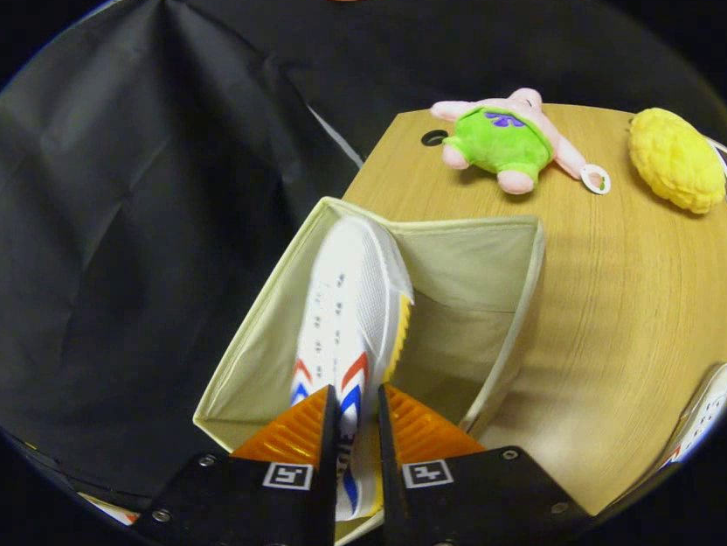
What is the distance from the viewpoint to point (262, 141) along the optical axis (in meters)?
0.756

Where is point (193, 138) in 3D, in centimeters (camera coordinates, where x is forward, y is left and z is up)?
(60.8, 46.6, 42.6)

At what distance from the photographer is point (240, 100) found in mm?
653

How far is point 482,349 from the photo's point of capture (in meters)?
0.301

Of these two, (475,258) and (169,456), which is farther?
(169,456)

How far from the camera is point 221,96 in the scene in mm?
615

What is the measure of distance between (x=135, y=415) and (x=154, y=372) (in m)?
0.219

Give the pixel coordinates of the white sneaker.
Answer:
(353, 313)

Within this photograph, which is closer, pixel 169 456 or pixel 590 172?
pixel 590 172

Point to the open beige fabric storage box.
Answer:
(518, 313)

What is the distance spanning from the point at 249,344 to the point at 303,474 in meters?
0.203

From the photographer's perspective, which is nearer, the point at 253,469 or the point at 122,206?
the point at 253,469

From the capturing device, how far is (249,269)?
828mm

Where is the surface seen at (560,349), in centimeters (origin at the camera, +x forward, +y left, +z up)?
(25.6, -22.1, -9.8)

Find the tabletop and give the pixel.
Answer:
(627,320)

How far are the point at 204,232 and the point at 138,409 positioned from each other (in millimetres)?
688

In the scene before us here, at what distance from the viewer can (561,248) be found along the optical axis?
0.993 feet

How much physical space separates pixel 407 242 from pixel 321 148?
83.4cm

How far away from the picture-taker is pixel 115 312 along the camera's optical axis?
0.549 meters

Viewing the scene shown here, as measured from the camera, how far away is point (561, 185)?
330 millimetres
